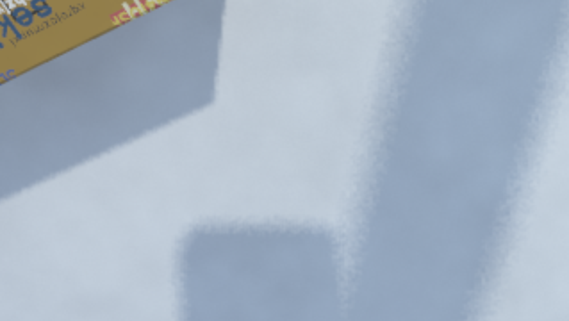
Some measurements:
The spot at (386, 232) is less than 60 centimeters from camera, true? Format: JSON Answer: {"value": true}
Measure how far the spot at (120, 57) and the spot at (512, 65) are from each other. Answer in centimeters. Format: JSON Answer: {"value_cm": 13.8}
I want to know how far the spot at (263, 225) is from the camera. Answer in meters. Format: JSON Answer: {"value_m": 0.316}
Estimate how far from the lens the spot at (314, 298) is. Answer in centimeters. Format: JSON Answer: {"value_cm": 33.3}
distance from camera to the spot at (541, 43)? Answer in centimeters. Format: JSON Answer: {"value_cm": 27.0}
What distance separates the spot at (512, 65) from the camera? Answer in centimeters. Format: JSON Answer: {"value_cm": 27.5}
